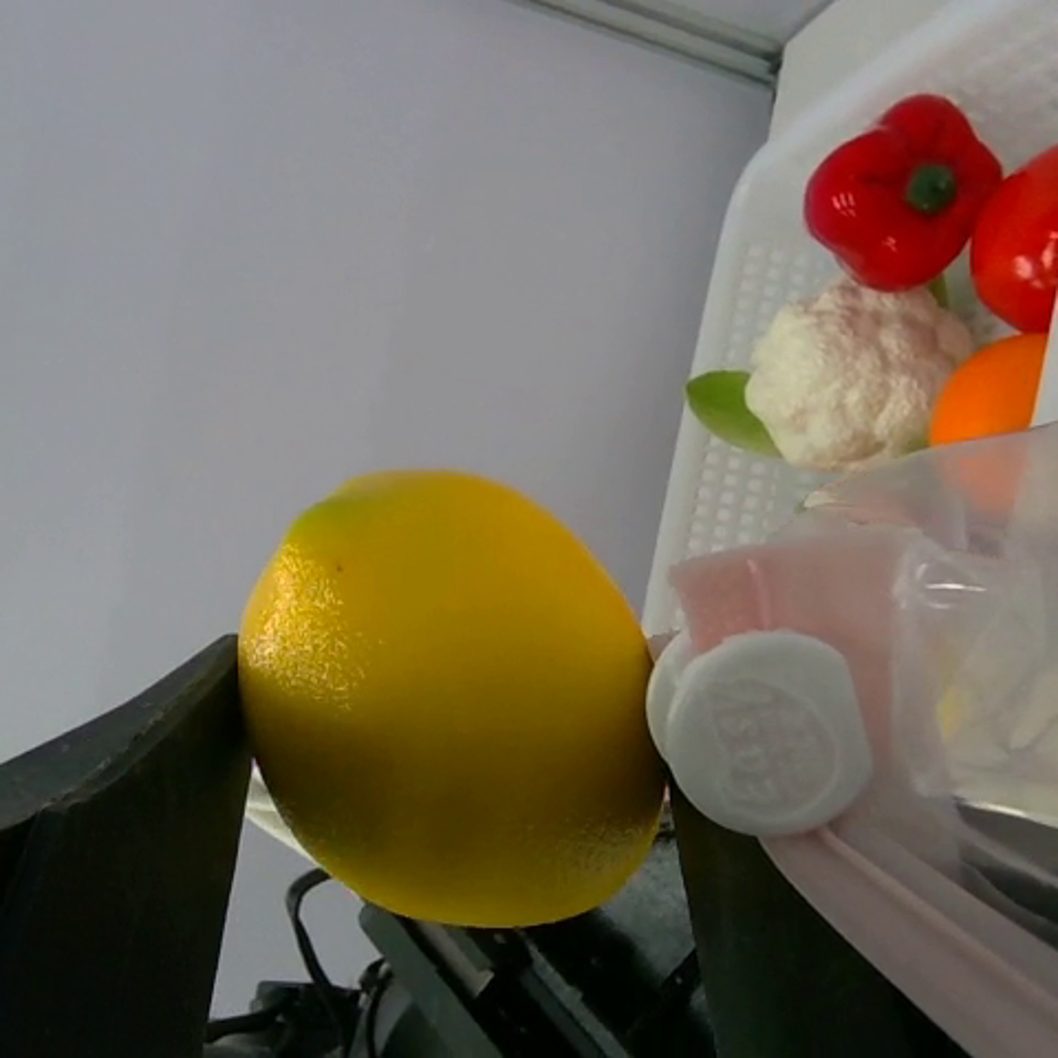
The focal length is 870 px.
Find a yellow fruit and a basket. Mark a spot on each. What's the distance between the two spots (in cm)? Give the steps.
Yellow fruit: at (444, 655), depth ≈ 11.2 cm
Basket: at (1041, 71), depth ≈ 34.1 cm
Gap across the image ≈ 30.4 cm
Depth gap = 34.1 - 11.2 = 22.9 cm
Distance = √(gap across the image² + depth gap²) = √(30.4² + 22.9²) = 38.1 cm
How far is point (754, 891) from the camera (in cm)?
10.0
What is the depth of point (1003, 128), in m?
0.37
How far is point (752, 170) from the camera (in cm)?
49.2
